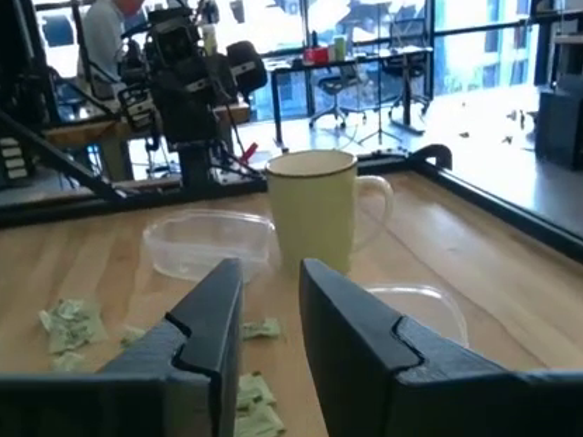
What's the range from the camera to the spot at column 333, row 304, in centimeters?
8.6 centimeters
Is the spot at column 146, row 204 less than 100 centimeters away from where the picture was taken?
Yes
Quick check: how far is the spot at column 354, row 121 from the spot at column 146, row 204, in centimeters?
411.8 centimeters
